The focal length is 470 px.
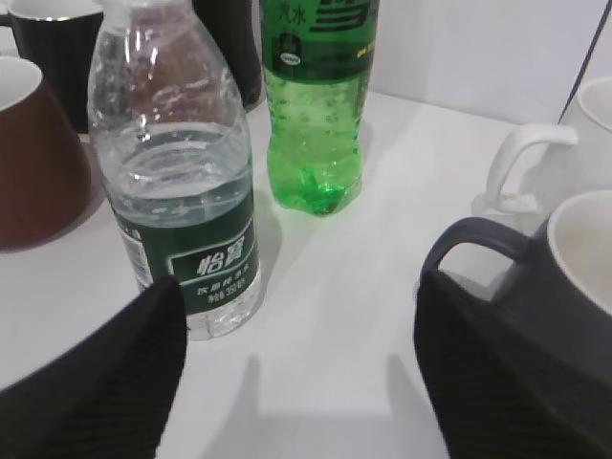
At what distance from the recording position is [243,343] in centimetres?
21.8

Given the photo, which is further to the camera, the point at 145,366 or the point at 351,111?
the point at 351,111

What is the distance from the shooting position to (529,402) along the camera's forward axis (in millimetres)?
68

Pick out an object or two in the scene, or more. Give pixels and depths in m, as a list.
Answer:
- dark mug (564, 277): 0.148 m

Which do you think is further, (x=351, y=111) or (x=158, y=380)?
(x=351, y=111)

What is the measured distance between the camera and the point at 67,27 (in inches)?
12.17

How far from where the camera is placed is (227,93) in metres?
0.165

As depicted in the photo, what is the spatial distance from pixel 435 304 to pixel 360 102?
0.559ft

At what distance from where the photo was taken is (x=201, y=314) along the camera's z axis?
0.202 m

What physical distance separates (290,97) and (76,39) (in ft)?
0.562

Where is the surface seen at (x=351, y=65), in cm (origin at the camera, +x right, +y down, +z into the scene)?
(2.1, -7.2, 23.0)

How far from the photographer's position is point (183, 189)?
0.531 feet

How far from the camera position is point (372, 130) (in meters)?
0.363

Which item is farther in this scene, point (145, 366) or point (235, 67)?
point (235, 67)

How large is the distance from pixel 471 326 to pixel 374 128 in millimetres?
288

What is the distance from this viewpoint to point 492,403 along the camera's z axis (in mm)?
80

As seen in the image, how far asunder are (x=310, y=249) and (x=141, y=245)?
0.354 feet

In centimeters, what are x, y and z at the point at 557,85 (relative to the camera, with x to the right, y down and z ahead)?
(18.4, -9.3, 34.9)
